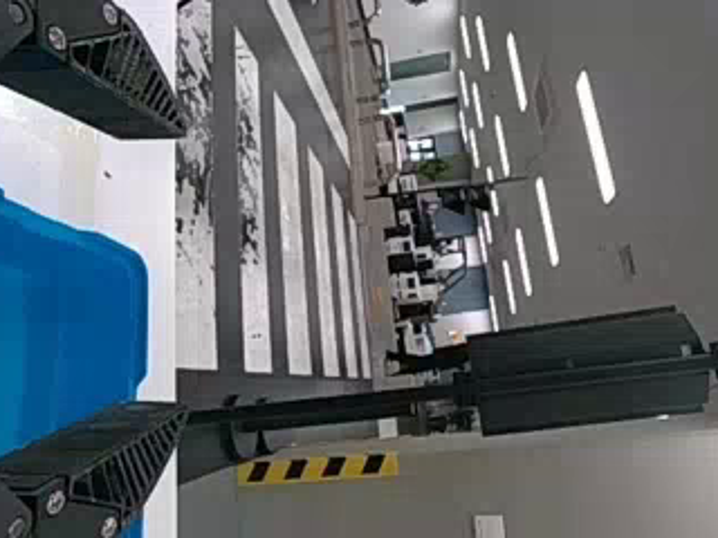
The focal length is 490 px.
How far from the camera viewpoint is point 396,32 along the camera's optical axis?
8.222 meters

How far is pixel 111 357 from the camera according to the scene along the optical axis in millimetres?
443

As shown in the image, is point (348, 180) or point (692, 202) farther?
point (348, 180)

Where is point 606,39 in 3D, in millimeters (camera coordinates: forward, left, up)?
(3948, -2036, 1892)

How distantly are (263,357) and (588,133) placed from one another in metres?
3.699

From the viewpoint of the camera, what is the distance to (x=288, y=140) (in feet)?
13.391

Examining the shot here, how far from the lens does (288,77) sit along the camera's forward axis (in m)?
4.376

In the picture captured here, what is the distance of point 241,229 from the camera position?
2845mm

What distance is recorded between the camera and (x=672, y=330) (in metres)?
1.545

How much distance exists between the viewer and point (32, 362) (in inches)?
16.44

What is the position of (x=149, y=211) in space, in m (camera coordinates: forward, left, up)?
(0.626, 0.269, 0.074)

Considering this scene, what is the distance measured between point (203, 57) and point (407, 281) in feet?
22.474

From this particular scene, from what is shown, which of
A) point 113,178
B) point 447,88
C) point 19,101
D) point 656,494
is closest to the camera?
point 19,101

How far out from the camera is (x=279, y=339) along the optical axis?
3.226 meters

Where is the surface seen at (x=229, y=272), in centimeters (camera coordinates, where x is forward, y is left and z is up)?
(260.5, 68.7, -1.7)

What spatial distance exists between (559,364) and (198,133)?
1.985 meters

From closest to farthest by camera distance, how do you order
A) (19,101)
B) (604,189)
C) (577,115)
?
(19,101) → (604,189) → (577,115)

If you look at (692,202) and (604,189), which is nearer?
(692,202)

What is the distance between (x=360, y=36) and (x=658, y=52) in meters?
5.971

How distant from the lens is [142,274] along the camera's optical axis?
18.35 inches

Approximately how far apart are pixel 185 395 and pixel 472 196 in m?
5.811

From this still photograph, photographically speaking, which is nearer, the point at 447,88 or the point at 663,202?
the point at 663,202

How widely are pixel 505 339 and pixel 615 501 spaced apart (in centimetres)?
101.5
